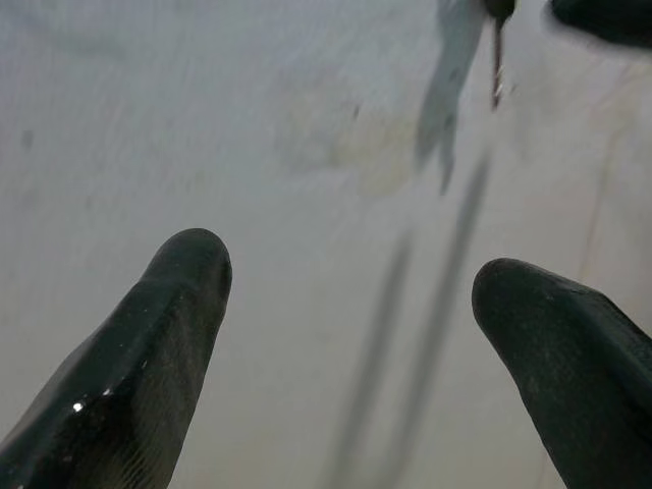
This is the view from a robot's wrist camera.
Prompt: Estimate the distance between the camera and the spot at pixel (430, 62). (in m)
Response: 0.228 metres

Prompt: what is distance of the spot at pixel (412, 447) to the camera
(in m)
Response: 0.397 metres

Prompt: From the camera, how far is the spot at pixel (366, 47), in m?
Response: 0.207 metres

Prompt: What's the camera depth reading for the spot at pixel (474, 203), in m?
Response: 0.293 metres

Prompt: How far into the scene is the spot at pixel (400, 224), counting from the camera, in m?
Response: 0.269 metres

